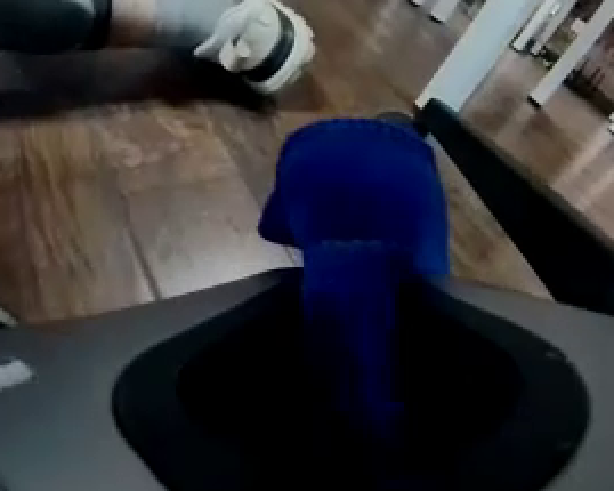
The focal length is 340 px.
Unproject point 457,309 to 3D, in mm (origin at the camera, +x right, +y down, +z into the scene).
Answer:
(34, 16, 80)

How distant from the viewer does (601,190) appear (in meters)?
0.723

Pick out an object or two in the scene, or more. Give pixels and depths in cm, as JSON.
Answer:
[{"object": "blue cloth", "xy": [354, 199], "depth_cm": 10.3}, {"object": "leg", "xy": [578, 236], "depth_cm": 19.7}]

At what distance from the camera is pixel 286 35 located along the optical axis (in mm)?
298

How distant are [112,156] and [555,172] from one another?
2.648ft

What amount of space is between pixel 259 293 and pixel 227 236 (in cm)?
18.0

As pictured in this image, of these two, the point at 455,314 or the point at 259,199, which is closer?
the point at 455,314

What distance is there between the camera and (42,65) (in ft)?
0.843

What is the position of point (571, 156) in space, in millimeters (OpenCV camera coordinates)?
(720, -187, 772)

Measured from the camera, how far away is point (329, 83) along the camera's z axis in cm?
45.0

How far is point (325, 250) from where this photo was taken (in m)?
0.097

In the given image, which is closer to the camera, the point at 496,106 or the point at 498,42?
the point at 498,42

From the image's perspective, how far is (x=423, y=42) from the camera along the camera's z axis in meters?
0.765

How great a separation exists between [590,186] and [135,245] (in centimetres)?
94.3

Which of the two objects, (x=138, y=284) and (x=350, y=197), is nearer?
(x=350, y=197)

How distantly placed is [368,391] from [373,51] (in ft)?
2.124

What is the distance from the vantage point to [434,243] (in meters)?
0.111

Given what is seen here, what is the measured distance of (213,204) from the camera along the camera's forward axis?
10.90 inches
